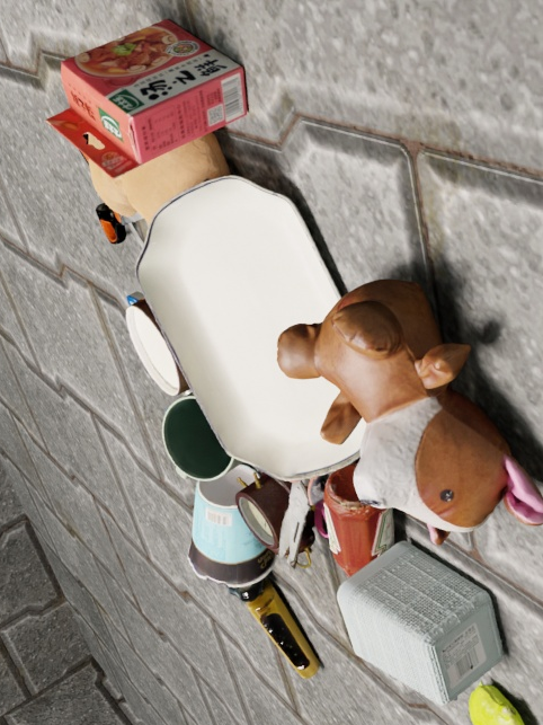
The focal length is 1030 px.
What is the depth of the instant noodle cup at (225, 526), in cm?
122.9
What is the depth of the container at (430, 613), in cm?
90.1
